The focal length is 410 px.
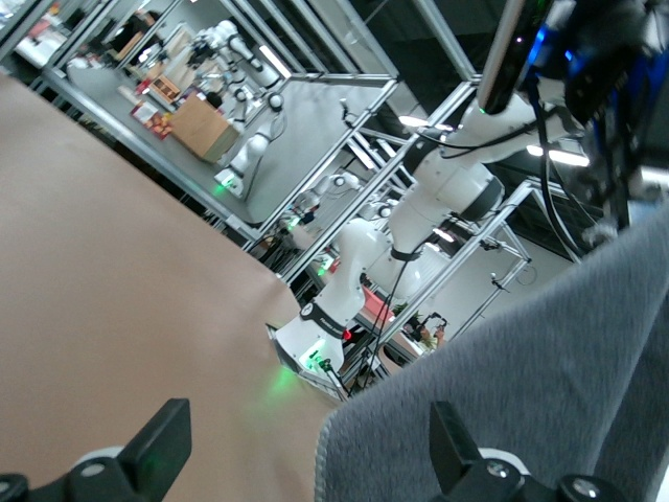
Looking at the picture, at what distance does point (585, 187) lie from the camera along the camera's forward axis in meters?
0.341

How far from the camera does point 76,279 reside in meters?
0.630

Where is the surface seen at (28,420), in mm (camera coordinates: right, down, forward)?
(-297, 159, 386)

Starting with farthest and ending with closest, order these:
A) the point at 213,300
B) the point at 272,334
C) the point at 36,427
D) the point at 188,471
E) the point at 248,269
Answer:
the point at 248,269 → the point at 272,334 → the point at 213,300 → the point at 188,471 → the point at 36,427

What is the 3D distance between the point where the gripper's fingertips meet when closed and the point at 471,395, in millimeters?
72

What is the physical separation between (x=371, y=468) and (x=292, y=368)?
879mm

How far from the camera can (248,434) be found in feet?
2.098

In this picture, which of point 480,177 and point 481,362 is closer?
point 481,362

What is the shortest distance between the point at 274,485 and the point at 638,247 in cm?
57.3

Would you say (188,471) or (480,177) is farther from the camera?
(480,177)

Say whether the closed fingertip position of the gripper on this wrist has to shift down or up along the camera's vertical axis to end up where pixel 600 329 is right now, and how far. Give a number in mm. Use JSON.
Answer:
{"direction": "up", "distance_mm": 29}

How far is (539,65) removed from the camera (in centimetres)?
32.2

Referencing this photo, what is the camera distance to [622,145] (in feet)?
0.966

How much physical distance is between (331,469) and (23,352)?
17.24 inches

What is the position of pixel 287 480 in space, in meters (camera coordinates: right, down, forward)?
(-0.077, 0.347, 0.620)

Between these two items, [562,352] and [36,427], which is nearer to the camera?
[562,352]

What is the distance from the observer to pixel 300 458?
70.4cm

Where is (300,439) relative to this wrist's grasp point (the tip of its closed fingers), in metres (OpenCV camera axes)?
(-0.059, 0.283, 0.592)

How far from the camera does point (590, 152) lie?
32.3cm

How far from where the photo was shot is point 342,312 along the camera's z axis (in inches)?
41.37

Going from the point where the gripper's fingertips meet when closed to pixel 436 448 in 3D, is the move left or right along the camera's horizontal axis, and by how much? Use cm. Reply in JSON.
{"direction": "right", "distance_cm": 4.4}

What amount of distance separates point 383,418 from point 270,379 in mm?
741

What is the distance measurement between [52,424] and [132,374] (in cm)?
14.7

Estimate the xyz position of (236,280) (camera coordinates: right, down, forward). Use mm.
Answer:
(-318, 79, 1275)

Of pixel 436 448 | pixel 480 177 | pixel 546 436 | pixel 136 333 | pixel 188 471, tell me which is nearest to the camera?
pixel 436 448

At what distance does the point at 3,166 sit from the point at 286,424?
71.2 cm

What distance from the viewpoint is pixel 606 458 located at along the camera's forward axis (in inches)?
7.19
